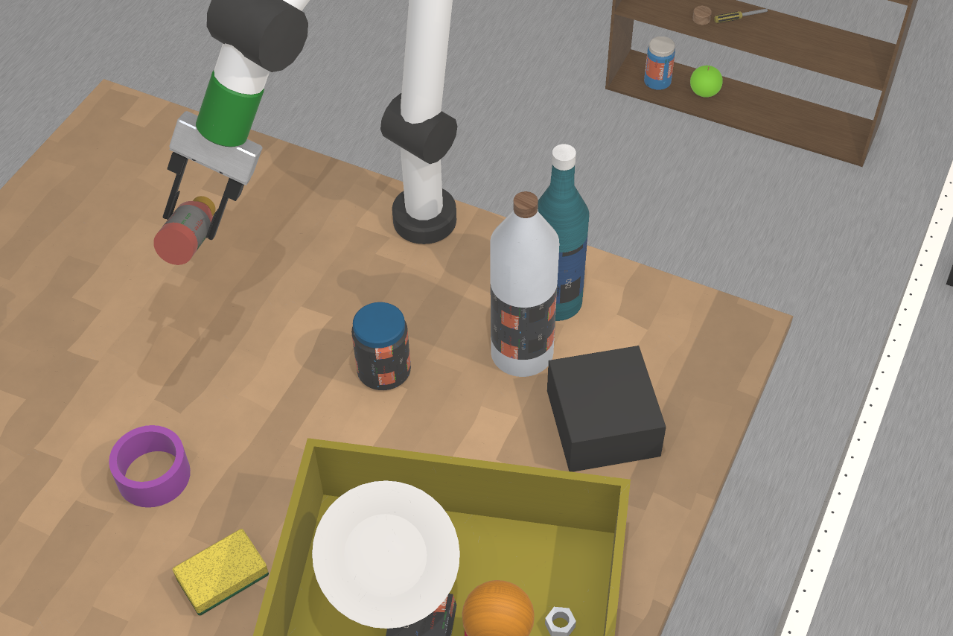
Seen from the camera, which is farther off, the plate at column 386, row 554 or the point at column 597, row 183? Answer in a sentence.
The point at column 597, row 183 is more distant.
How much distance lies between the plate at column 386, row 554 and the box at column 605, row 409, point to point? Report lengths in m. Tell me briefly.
Just about 0.35 meters.
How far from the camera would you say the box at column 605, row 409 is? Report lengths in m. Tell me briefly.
1.76 meters from the camera.
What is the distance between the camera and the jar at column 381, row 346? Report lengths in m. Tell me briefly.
1.79 meters or so.
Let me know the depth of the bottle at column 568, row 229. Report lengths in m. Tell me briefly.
1.79 meters, roughly.
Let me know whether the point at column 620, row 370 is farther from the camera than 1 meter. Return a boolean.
True
